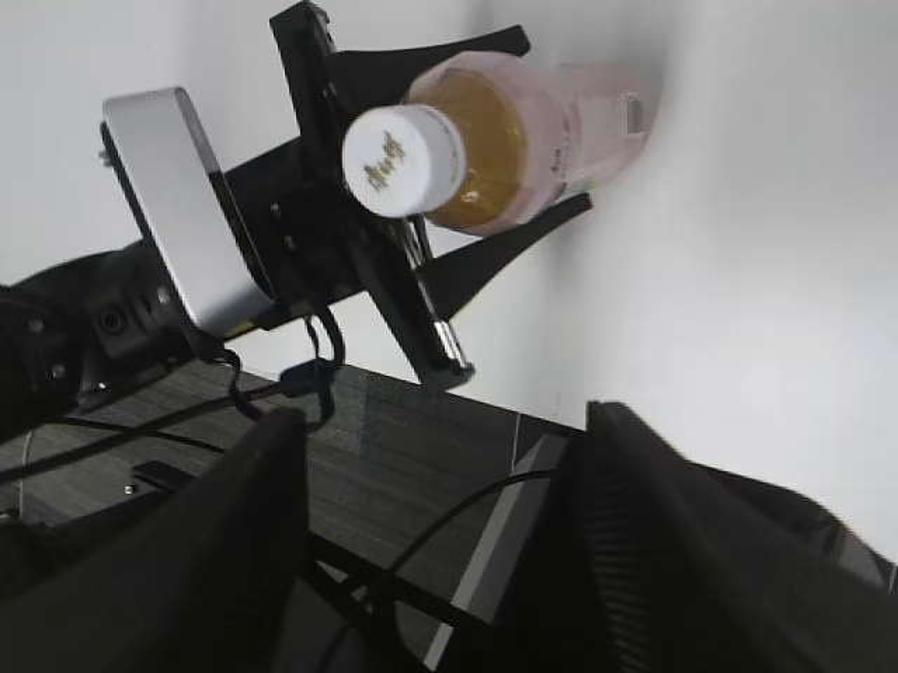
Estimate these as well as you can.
**What's the approach-axis offset to the bottle from the fingertips? I need it in inches.**
~4.3 in

**gripper pushed 1.4 in where it points... still short of the white cap? Reply YES or NO.**
YES

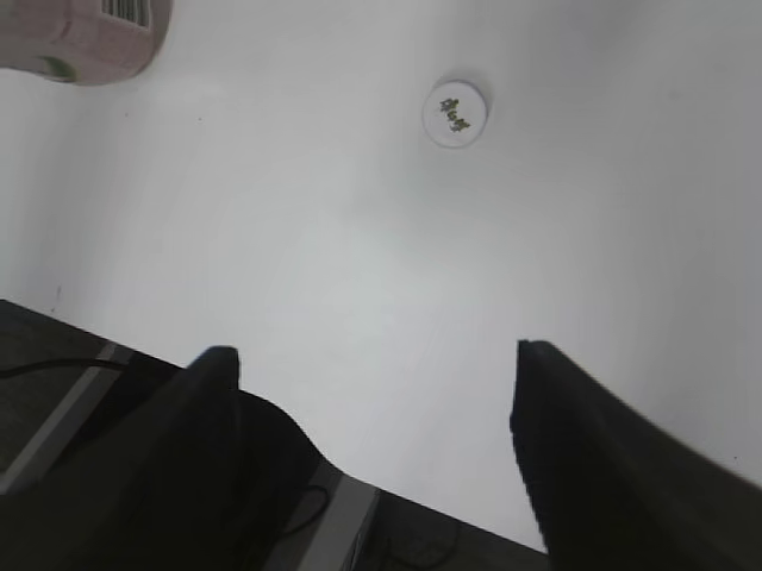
**What's the approach-axis offset to the bottle from the fingertips? I need it in inches.**
~6.3 in

